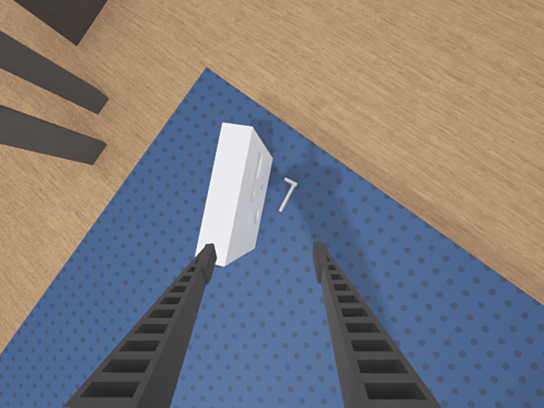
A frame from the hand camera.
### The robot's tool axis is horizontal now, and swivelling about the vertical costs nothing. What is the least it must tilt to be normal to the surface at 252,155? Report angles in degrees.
0

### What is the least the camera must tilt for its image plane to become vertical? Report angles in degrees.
80

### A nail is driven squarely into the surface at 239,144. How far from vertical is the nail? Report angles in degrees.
0

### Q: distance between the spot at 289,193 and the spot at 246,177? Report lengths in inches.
5.3

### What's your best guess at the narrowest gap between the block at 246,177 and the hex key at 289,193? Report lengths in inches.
1.2

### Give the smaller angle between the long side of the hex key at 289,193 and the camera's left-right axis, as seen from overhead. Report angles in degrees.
62

